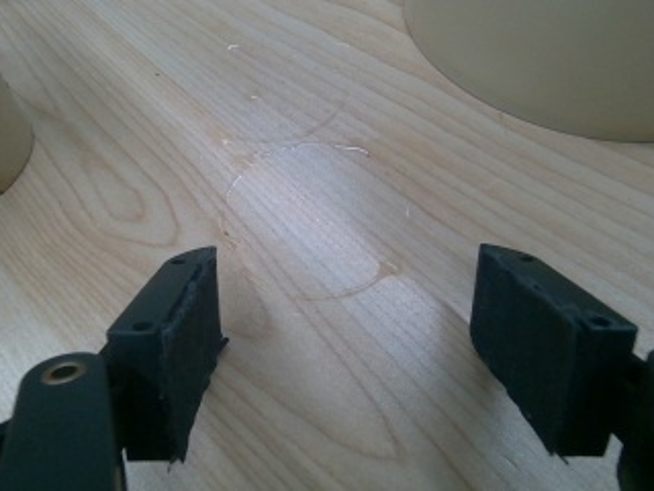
Would the surface at x=285, y=418 be more than 42 mm from the camera in this shot? True or false?
True.

what is distance of the surface at x=332, y=352 to the camera
[mm] Just the number.
105

How far off is the surface at x=640, y=238 from whoever took this picture in mm? Just the number.
125

Could you estimate how far the surface at x=164, y=322 is from the camera in mm? Just the number.
65

Report the depth value at the surface at x=522, y=166. [mm] Just the number.
137

how far the surface at x=522, y=166 from the surface at x=640, y=238
[mm] Just the number.
37

Along the viewing direction, how far away is the surface at x=142, y=219 in mm? Just the number.
122

Give me the range from the camera to the surface at x=101, y=129. [mm] Just the number.
139

